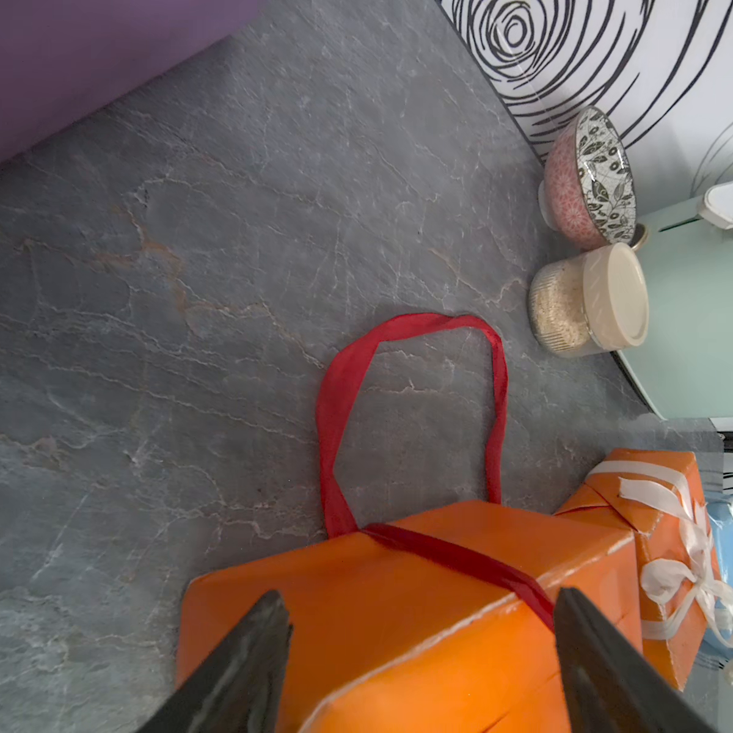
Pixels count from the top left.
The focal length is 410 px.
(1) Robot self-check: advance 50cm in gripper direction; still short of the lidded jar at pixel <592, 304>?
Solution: no
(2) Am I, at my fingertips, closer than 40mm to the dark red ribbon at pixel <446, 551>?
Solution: no
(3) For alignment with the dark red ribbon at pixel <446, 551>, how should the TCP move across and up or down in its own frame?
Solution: right by 1.2cm; down by 5.4cm
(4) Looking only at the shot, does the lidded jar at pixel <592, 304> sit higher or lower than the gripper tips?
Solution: higher
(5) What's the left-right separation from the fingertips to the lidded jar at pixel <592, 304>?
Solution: right by 13.2cm
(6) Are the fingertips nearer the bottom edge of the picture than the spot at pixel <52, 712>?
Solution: no
